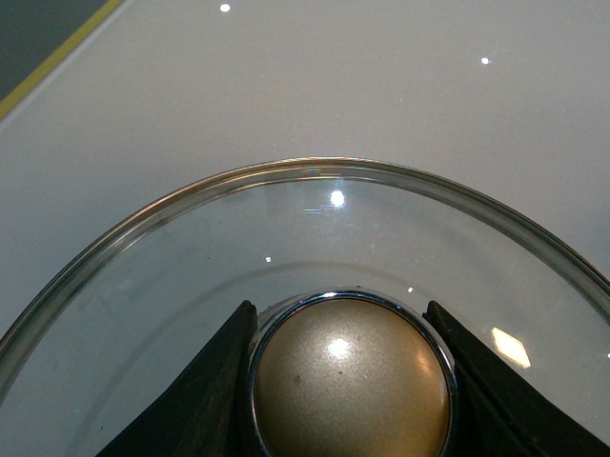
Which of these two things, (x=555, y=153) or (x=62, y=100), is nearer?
(x=555, y=153)

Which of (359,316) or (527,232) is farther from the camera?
(527,232)

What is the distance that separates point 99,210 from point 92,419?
135 mm

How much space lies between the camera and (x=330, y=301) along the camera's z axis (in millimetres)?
83

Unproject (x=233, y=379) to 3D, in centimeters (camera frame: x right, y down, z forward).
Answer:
(-1.3, 2.8, 7.3)

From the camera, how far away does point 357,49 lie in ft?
1.059

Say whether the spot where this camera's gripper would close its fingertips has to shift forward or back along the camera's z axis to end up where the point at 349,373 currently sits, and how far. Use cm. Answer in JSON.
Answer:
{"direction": "back", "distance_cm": 2.6}

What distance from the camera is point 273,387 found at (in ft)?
0.242

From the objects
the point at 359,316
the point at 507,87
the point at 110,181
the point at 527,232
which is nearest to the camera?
the point at 359,316

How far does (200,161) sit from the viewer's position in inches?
10.41

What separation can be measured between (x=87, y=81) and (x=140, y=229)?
22.2 cm

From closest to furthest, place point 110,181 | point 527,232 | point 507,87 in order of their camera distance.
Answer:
point 527,232 < point 110,181 < point 507,87

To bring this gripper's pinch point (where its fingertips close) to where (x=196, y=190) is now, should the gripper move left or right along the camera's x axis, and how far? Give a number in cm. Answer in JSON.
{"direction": "left", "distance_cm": 5.7}

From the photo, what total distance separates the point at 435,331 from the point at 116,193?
9.21 inches

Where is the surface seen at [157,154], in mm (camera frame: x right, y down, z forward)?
(-104, -56, 268)

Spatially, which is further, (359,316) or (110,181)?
(110,181)

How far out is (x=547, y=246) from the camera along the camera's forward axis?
15.3 cm

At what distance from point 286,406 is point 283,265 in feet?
0.430

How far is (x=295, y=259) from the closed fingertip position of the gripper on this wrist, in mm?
102

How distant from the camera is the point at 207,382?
0.222 feet

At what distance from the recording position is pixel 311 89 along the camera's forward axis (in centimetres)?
29.9

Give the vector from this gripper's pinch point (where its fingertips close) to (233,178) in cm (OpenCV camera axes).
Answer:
(-4.2, -4.7, 7.5)

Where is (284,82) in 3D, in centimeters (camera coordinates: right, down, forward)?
(-1.6, -12.1, 30.3)

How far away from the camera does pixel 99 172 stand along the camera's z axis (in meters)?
0.262

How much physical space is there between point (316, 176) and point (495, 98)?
19.4 centimetres

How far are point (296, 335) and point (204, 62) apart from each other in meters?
0.303

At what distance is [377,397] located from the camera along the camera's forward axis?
73 mm
